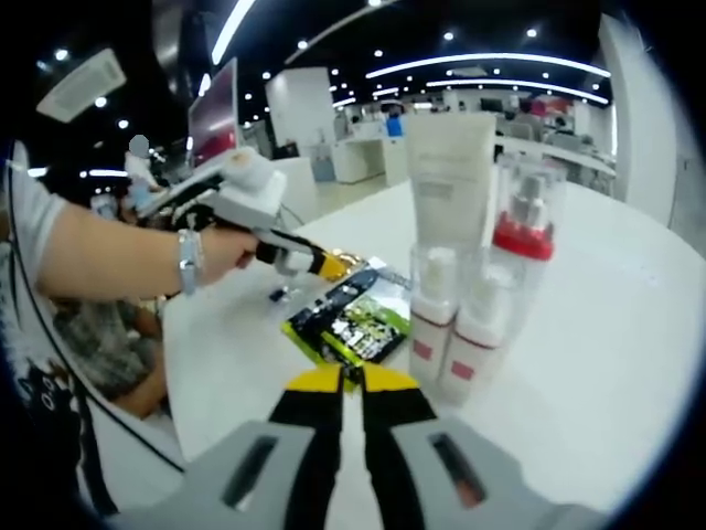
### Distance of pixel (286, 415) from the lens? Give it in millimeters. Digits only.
63

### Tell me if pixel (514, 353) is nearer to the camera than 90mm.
No

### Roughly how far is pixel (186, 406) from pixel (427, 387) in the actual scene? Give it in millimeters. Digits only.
242

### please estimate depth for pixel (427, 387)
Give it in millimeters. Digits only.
162

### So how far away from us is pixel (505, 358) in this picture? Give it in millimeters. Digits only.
164

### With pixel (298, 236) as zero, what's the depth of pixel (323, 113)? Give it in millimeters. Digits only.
3118

